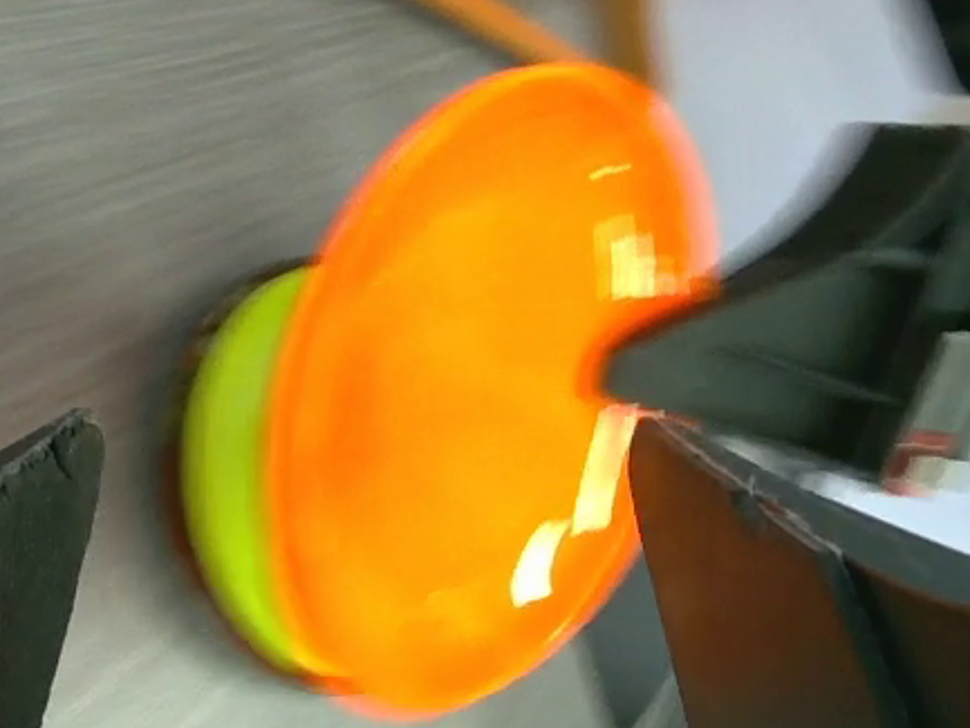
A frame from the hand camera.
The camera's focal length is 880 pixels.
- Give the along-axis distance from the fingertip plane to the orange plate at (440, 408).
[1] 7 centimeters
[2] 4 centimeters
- [2] 4 centimeters
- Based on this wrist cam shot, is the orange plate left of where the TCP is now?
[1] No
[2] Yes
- [1] No
